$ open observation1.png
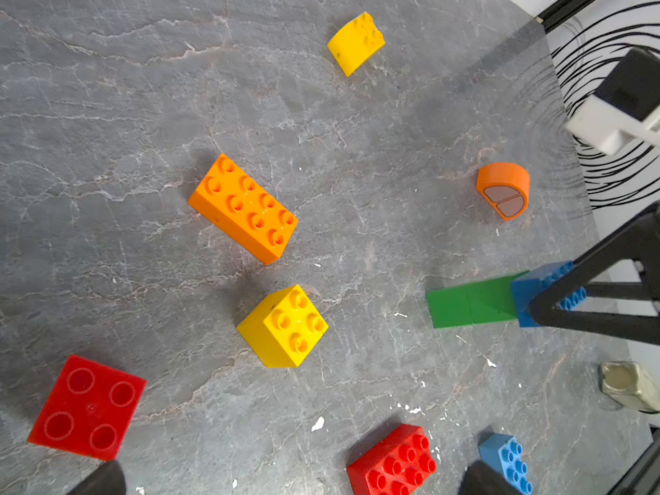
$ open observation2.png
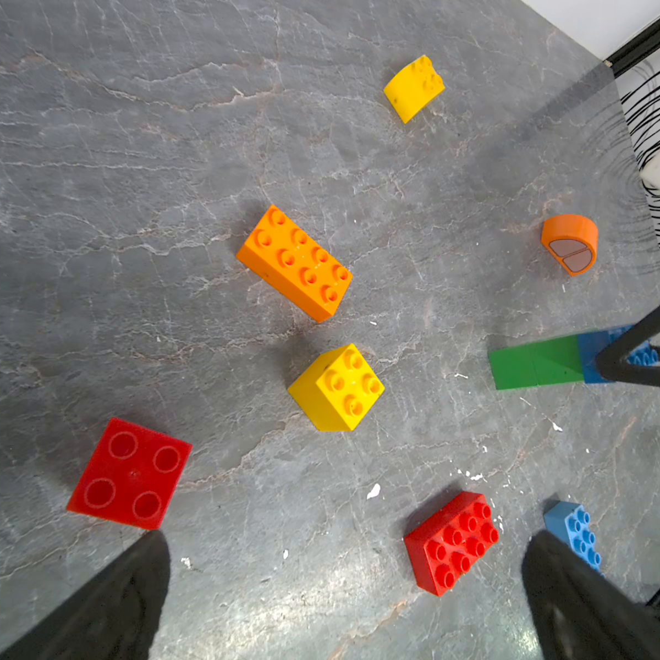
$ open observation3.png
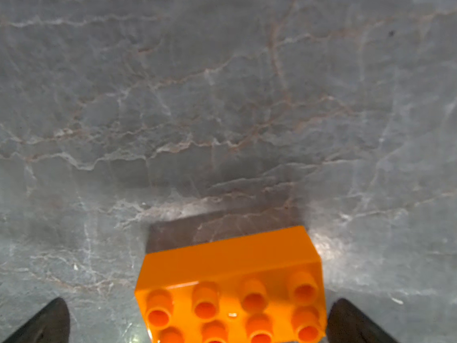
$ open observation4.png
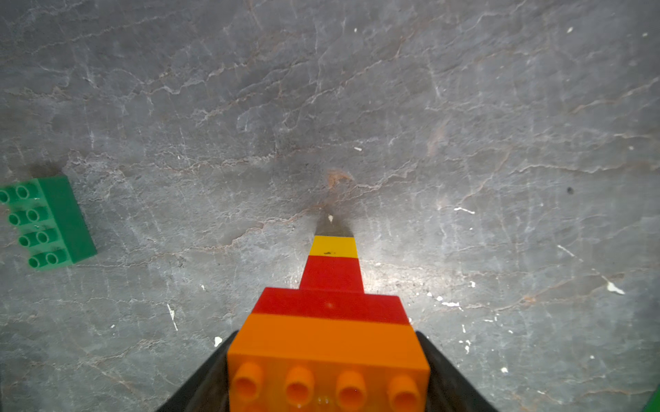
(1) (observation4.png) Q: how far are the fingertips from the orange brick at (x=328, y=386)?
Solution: 2.5 cm
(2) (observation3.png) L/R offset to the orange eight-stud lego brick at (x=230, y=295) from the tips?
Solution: right by 1.0 cm
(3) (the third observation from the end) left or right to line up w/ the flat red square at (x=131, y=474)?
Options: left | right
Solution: left
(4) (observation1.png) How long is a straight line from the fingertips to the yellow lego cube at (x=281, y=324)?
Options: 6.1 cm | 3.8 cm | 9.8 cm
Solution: 9.8 cm
